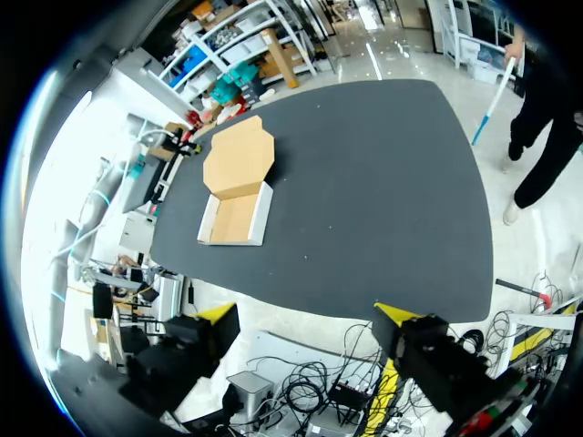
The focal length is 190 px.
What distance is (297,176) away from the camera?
43.6 centimetres

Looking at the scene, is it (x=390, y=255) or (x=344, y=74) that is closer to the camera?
(x=390, y=255)

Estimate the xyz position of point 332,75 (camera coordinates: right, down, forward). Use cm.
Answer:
(34.5, -204.6, 180.3)

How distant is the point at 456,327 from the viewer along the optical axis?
0.70 meters

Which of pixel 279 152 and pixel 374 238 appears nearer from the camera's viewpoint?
pixel 374 238

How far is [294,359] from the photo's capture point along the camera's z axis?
0.93 metres

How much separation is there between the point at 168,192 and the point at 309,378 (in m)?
1.25

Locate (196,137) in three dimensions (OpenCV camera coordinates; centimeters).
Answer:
(-192.4, -171.7, 265.1)

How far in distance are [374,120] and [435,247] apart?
0.34m

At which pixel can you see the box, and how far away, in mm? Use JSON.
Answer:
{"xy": [235, 182], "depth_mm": 453}

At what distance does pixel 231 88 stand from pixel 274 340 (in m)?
3.06

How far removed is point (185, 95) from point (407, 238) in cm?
383.3

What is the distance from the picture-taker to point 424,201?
0.30 m

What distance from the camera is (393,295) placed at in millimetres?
280

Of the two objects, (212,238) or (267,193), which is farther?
(212,238)

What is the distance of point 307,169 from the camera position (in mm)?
431

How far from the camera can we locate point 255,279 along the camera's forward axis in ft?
1.30

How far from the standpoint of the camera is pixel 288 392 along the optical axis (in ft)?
2.68
